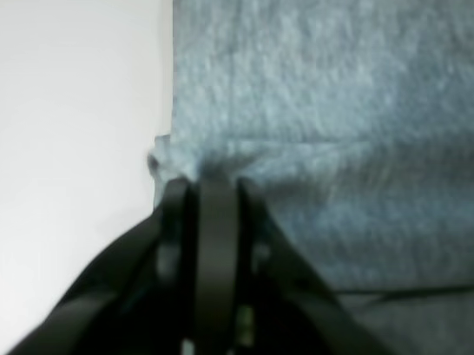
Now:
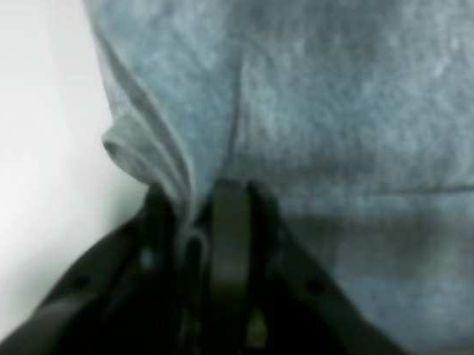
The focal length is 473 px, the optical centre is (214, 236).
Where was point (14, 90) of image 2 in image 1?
out of view
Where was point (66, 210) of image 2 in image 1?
out of view
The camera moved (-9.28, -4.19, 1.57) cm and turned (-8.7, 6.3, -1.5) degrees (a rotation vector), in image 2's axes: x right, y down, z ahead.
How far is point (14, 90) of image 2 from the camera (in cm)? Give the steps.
Same point in image 1: out of view, so can't triangulate
Depth by eye ~ 12.9 cm
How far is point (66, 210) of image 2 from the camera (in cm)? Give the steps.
Same point in image 1: out of view, so can't triangulate
Depth by eye ~ 13.7 cm
